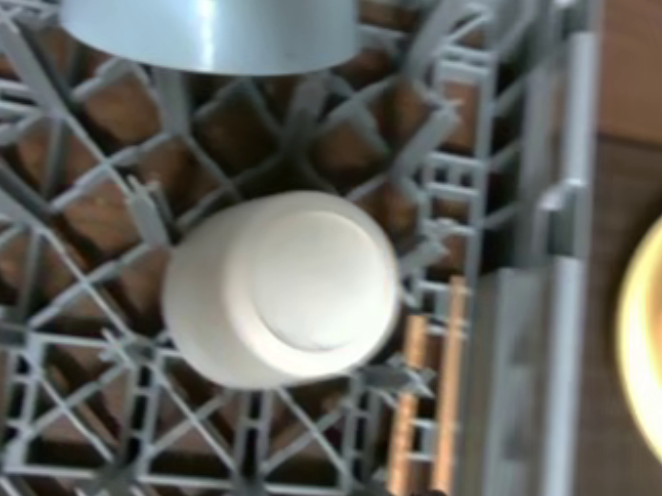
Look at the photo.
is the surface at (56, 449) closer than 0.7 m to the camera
Yes.
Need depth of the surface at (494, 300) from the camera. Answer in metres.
~0.303 m.
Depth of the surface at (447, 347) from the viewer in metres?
~0.319 m.
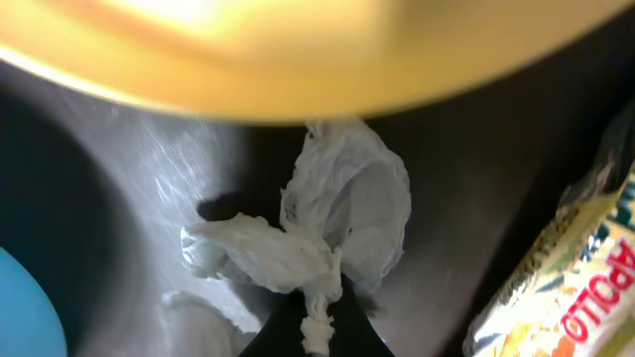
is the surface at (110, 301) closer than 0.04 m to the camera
No.
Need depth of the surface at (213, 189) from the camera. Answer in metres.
~0.085 m.
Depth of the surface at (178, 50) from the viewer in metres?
~0.064 m.
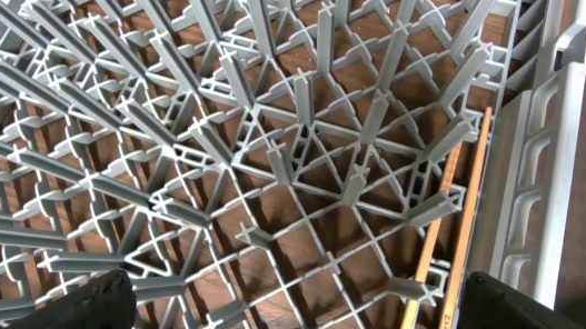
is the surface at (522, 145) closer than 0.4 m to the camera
Yes.
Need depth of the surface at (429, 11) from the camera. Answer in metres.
~0.346 m.
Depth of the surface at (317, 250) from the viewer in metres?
~0.296 m.
